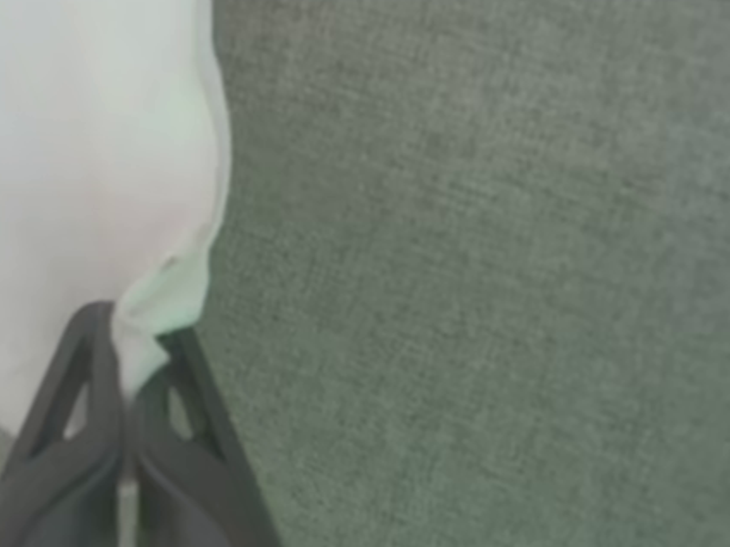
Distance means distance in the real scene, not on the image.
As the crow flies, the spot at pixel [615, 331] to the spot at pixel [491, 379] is twenty millimetres.
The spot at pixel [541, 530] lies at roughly one hundred forty-seven millimetres from the camera.
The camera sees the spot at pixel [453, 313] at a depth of one hundred forty-one millimetres.
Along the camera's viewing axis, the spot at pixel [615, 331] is one hundred forty-six millimetres out.
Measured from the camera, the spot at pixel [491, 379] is one hundred forty-three millimetres away.
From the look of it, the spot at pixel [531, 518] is one hundred forty-six millimetres from the camera.
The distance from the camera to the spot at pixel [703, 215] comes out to one hundred forty-five millimetres.
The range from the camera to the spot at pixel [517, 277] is one hundred forty-two millimetres.
